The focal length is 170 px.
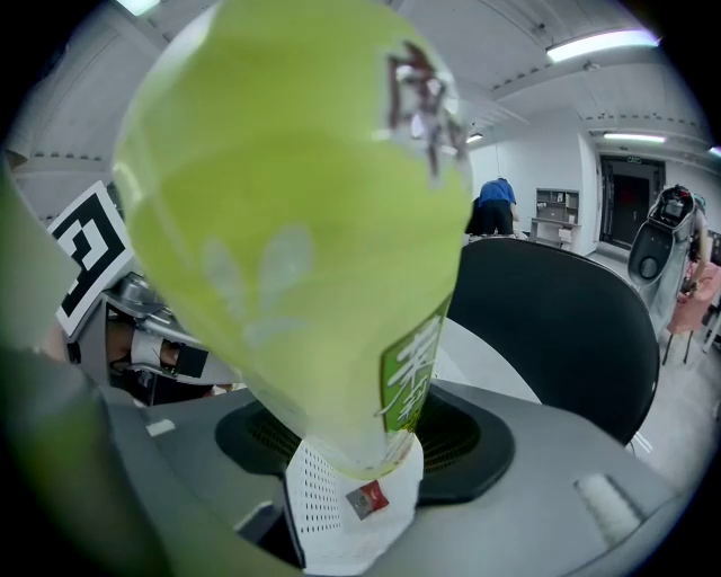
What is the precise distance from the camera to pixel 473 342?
27.0cm

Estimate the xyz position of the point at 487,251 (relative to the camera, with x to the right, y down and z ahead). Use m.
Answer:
(0.230, -0.078, 0.263)

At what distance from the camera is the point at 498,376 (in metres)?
0.212

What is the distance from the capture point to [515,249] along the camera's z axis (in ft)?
0.696

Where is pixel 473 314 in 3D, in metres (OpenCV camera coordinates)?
(0.208, 0.038, 0.279)

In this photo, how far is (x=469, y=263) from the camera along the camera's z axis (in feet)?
0.983

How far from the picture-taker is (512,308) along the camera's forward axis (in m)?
0.209

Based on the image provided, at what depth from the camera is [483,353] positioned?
0.809 ft

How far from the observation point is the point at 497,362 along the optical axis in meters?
0.219

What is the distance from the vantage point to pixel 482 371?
0.788ft

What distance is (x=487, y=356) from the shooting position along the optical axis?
0.785 ft

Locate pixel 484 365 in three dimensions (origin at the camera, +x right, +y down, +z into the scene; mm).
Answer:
(211, 121, 239)
